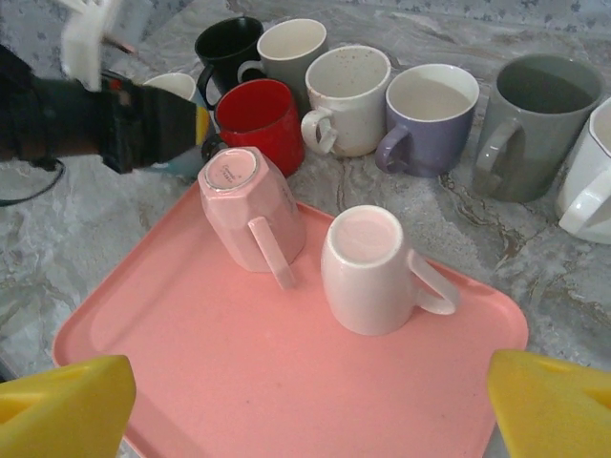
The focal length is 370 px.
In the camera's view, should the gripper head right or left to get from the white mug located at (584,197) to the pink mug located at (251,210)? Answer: left
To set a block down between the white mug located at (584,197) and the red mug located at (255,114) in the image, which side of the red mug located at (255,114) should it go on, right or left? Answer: right
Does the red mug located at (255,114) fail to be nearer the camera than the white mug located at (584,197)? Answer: yes
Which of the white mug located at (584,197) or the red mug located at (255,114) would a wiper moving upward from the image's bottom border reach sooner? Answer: the white mug
